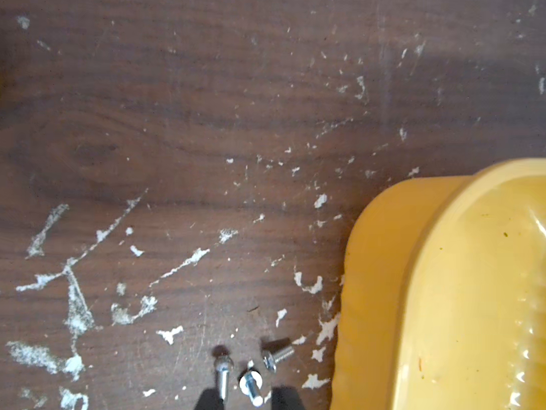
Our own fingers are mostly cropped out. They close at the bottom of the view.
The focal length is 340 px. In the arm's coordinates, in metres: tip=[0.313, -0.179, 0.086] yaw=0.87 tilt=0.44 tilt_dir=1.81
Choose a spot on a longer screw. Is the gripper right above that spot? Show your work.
Longer screw: at (224, 362)
Where the gripper would land: (202, 304)
Offset right in the picture ≈ 0.010 m
Offset up in the picture ≈ -0.027 m
Picture right, in the arm's axes = (cos(yaw), sin(yaw)) = (cos(0.87), sin(0.87)) = (0.645, 0.764)
Picture up, in the arm's axes = (-sin(yaw), cos(yaw)) = (-0.764, 0.645)
Move = offset right * picture right + offset up * picture up = 0.010 * (0.645, 0.764) + (-0.027) * (-0.764, 0.645) = (0.027, -0.010) m
New position = tip + move = (0.313, -0.179) + (0.027, -0.010) = (0.340, -0.189) m
Length of the move = sqrt(0.027^2 + (-0.010)^2) = 0.029 m
Lined up (within 0.02 m)? 0.029 >= 0.02, so no
